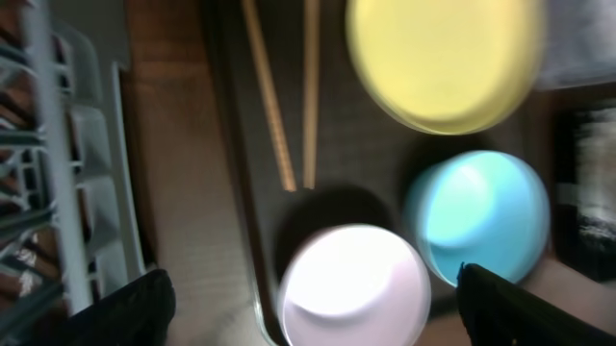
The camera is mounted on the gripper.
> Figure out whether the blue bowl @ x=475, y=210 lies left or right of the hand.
Right
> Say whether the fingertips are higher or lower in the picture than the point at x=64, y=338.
Higher
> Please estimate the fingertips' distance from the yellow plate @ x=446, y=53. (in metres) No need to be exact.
Around 0.28m
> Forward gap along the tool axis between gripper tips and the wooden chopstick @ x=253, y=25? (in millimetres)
Around 211mm
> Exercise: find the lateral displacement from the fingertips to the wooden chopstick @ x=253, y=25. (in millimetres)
Left: 46mm
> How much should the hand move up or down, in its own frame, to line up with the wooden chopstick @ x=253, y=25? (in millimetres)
Up: 69mm
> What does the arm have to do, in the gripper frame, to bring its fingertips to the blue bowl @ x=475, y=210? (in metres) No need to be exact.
Right: 0.17m / down: 0.10m / forward: 0.19m
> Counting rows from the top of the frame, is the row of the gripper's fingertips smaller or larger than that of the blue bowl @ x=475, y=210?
Larger
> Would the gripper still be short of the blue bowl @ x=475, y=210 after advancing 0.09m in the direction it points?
Yes
